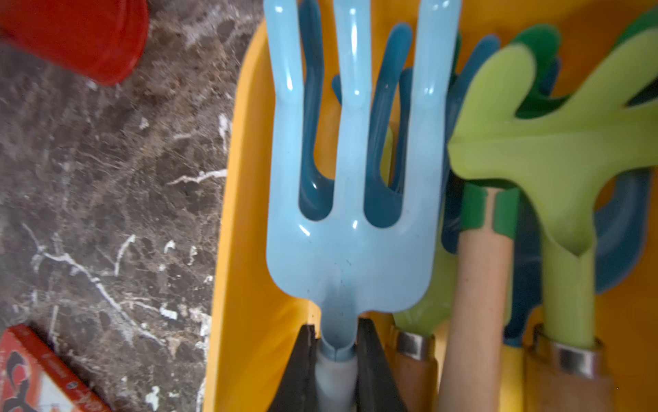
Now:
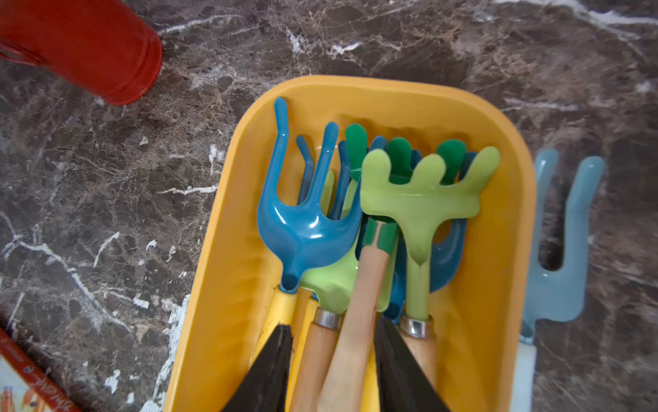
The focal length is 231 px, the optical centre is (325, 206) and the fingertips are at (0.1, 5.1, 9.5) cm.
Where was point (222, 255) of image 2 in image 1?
[249, 262]
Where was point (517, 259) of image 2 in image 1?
out of view
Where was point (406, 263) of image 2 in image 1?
[540, 249]
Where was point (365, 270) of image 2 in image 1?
[476, 273]
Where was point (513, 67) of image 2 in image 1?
out of view
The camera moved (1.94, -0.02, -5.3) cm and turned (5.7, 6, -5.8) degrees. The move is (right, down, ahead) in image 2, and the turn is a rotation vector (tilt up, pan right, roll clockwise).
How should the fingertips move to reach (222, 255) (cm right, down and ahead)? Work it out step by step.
Same point in image 1: (249, 262)
Lens distortion: small
Without the rotation = (249, 262) rotated by (-5.7, -6, 5.8) degrees = (211, 280)
Disparity in y = 280 - 255 = 25 px
Pixels from centre = 280 - 206 = 74 px
Depth = (focal length · move down - pixels from centre · move ahead) / disparity = (231 · (-0.02) - 74 · (-5.3)) / 25 = (-4.62 - (-392.2)) / 25 = 387.58 / 25 = 15.5 cm
Right of the camera ≈ -6.9 cm
Down from the camera ≈ 3.0 cm
Offset = (right, down, depth) - fingertips = (-6.9, 3.0, 15.5) - (0.1, 5.1, 9.5) = (-7.0, -2.1, 6.0) cm
Between the fingers? no
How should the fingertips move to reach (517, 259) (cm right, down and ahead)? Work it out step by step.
Same point in image 1: out of view, so can't triangulate
Estimated depth ≈ 10.4 cm
Right of the camera ≈ 8.6 cm
Down from the camera ≈ 2.2 cm
Offset = (right, down, depth) - fingertips = (8.6, 2.2, 10.4) - (0.1, 5.1, 9.5) = (8.5, -2.9, 0.9) cm
Between the fingers? no
